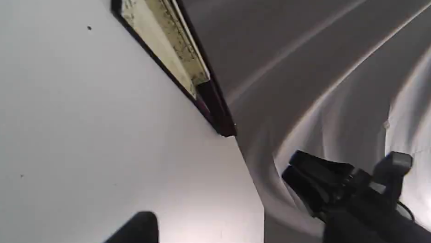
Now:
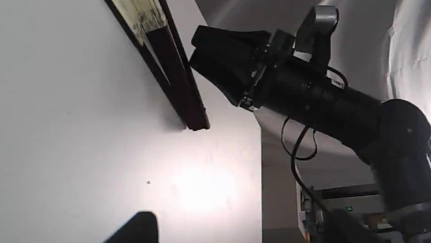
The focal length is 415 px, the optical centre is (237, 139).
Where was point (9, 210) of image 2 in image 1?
out of view
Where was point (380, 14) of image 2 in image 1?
[376, 108]
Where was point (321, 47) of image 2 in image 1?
moved
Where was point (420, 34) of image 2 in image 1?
[414, 128]
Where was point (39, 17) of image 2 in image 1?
[103, 105]
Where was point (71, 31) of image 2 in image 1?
[124, 117]
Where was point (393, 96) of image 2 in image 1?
hidden
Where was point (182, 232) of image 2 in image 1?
out of view
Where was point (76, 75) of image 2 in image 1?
[124, 153]
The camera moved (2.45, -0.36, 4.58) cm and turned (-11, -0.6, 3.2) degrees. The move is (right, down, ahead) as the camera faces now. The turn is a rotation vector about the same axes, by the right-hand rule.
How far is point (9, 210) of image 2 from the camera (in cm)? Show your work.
Match in image 1: out of view, so can't triangulate
Estimated depth ≈ 23.5 cm
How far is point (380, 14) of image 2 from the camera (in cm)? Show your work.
Match in image 1: (376, 108)
Lens distortion: small
Without the rotation = (376, 108) rotated by (11, 0.6, -3.2) degrees = (382, 17)
Parallax in y = 17 - 14 = 3 px, too small to triangulate
Estimated depth ≈ 168.3 cm
